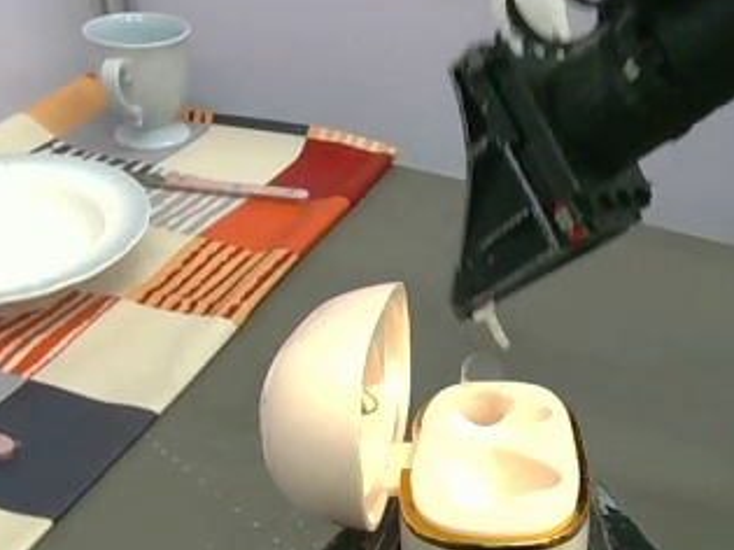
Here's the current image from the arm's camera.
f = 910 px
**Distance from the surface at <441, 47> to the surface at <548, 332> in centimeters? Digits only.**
32.4

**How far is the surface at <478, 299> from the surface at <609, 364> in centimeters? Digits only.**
17.4

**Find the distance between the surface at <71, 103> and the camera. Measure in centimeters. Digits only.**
89.5

